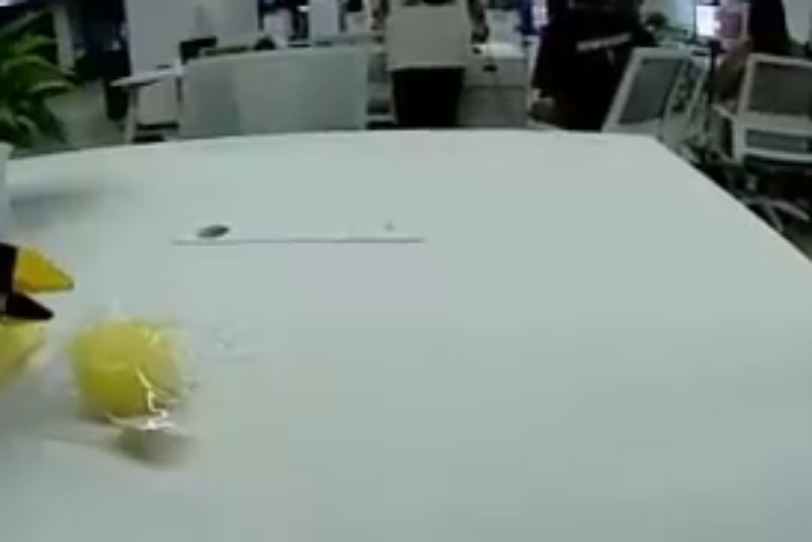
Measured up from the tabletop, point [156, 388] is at 1.7 centimetres.
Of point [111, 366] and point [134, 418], point [111, 366] is higher.
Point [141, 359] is 3.5 centimetres above the tabletop.
